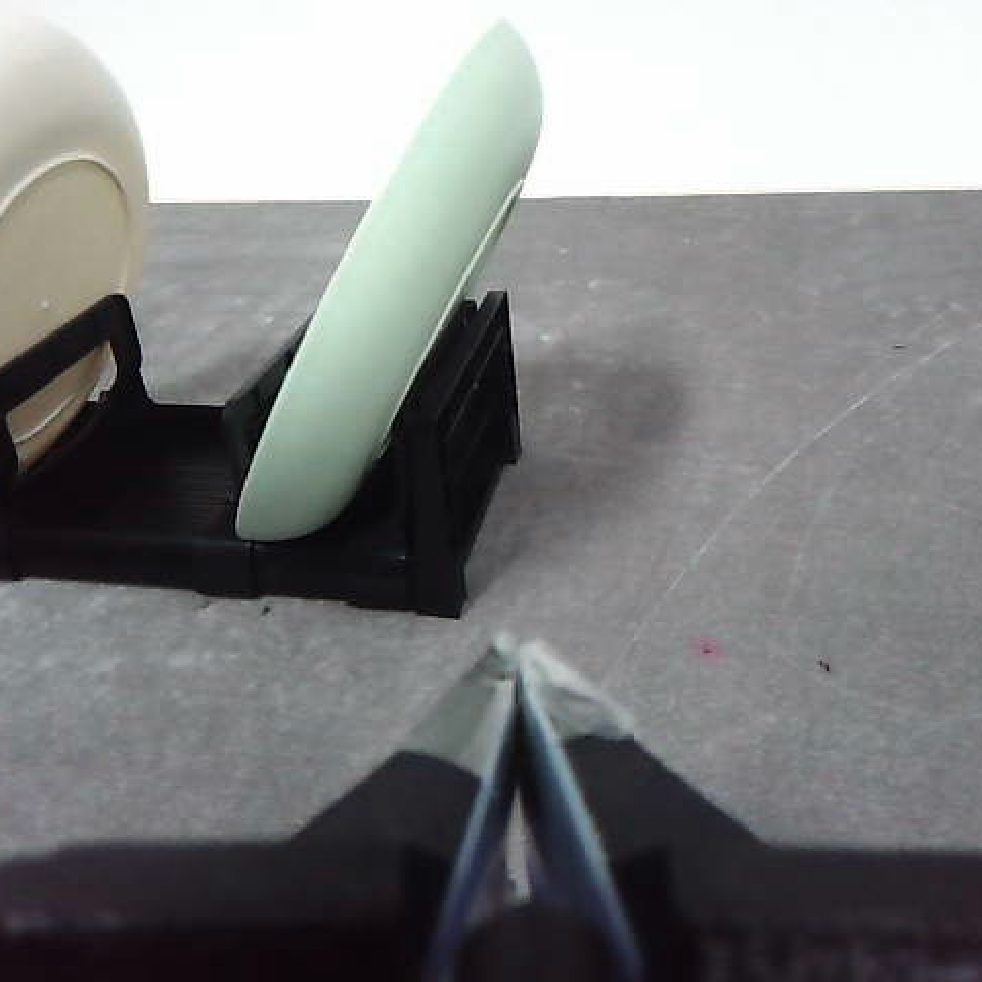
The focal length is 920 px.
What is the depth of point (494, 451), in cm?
39.4
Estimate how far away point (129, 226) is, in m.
0.400
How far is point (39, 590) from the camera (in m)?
0.360
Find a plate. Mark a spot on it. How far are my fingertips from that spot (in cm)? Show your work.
Where the fingertips would meet: at (518, 666), depth ≈ 13.4 cm
Plate: at (424, 240), depth ≈ 24.8 cm
Ahead = object depth - fingertip depth = 24.8 - 13.4 = 11.4 cm
Right of the fingertips ≈ -2.5 cm
Down from the fingertips ≈ -9.2 cm
Straight-line distance = √(ahead² + right² + down²) = √(11.4² + (-2.5)² + (-9.2)²) = 14.9 cm
